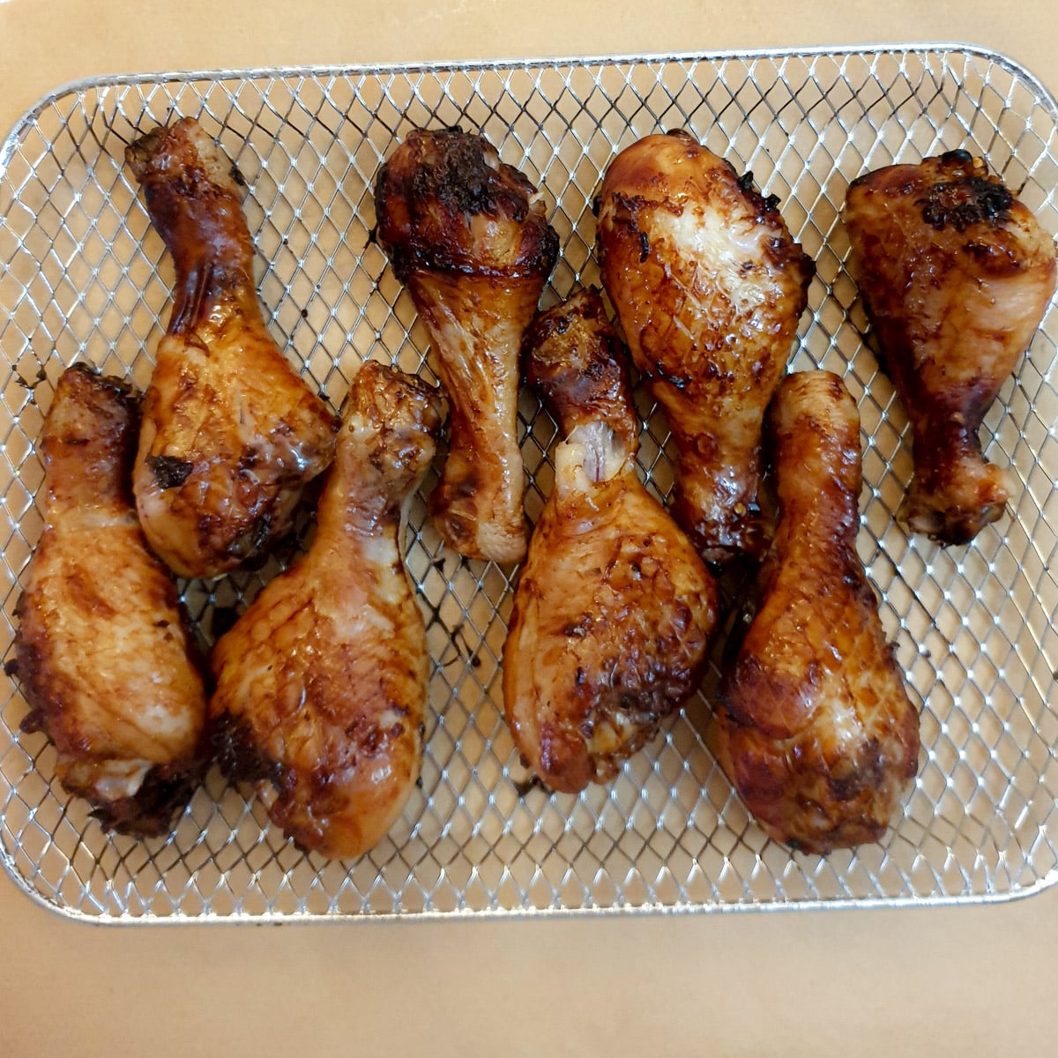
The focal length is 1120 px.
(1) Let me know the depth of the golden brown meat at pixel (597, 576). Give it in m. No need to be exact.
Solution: I'd say 0.29 m.
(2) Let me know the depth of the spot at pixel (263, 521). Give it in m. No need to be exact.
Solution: I'd say 0.30 m.
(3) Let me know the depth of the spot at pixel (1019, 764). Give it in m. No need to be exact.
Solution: I'd say 0.33 m.
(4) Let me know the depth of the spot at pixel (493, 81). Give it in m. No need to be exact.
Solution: I'd say 0.34 m.
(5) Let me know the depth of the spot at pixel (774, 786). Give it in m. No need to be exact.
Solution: I'd say 0.29 m.
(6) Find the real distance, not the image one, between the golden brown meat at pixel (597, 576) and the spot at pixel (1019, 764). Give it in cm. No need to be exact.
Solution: Roughly 14 cm.
